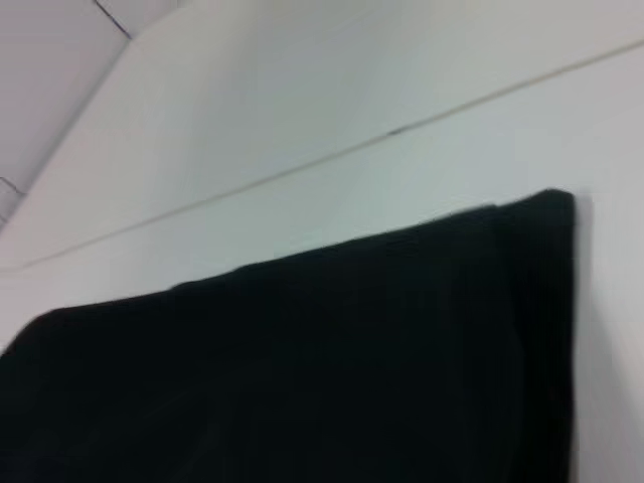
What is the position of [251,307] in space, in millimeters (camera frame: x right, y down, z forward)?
(-51, 43, 407)

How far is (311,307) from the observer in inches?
14.53

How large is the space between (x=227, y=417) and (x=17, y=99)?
2.779 feet

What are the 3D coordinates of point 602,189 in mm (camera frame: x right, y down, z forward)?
(135, -26, 303)

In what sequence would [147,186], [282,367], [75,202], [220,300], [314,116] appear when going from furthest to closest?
[75,202] > [147,186] > [314,116] > [220,300] > [282,367]

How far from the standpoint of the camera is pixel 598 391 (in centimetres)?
24.4

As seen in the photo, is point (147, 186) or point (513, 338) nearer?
point (513, 338)

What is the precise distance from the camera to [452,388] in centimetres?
27.2

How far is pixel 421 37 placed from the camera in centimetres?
51.3

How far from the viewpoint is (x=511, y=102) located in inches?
15.26

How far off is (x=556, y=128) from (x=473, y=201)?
62 millimetres

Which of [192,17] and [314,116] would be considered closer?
[314,116]

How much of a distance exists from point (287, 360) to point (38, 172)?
2.673 ft

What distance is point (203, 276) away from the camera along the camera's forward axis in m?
0.482

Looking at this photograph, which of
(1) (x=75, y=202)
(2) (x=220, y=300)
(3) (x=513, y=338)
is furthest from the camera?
(1) (x=75, y=202)

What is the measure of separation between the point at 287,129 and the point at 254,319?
222 mm

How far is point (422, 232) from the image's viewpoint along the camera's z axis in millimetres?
355

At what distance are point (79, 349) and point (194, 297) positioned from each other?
0.401ft

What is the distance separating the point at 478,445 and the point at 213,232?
0.325m

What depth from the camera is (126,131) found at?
847 mm

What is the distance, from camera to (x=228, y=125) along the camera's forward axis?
64.5 centimetres

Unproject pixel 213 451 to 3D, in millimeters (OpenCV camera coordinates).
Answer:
(-62, 114, 336)

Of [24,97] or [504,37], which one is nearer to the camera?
[504,37]
